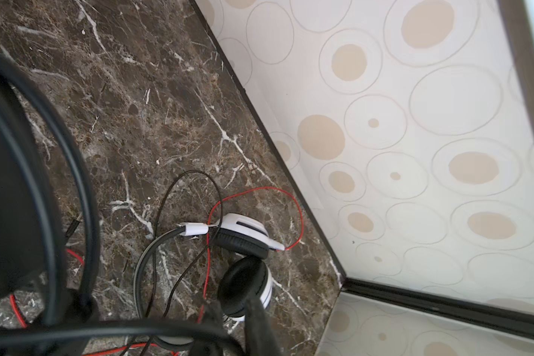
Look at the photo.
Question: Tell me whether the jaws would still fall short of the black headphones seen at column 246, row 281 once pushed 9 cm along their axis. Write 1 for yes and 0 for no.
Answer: 1

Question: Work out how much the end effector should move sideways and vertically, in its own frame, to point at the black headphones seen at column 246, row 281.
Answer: right 0.022 m / down 0.240 m

